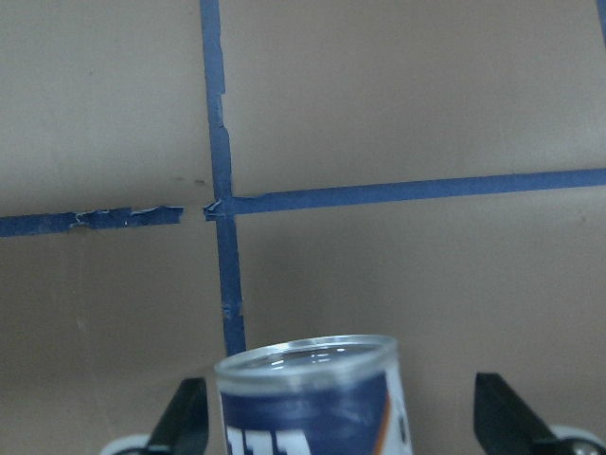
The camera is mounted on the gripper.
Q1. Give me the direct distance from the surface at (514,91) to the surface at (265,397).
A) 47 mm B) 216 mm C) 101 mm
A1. B

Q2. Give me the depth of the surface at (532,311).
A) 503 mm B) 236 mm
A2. B

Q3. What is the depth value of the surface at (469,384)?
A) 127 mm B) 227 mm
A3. B

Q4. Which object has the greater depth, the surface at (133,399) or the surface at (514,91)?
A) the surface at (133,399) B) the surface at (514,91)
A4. B

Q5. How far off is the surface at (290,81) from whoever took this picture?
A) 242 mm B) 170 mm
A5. A

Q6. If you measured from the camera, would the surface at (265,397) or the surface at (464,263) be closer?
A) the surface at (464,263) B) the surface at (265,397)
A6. B

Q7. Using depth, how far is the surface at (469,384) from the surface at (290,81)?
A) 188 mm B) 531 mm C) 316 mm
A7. A

